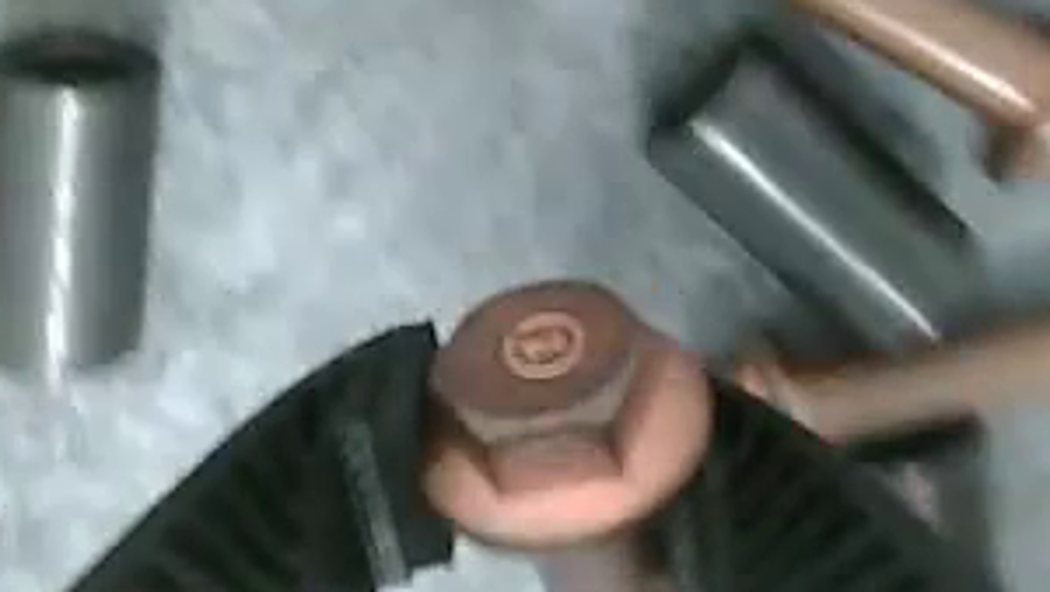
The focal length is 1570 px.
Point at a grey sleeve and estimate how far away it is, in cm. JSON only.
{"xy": [68, 197], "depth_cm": 15.8}
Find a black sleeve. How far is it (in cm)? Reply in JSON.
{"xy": [806, 190], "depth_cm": 16.0}
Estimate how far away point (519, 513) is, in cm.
10.9
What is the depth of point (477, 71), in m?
0.170
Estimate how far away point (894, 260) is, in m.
0.163
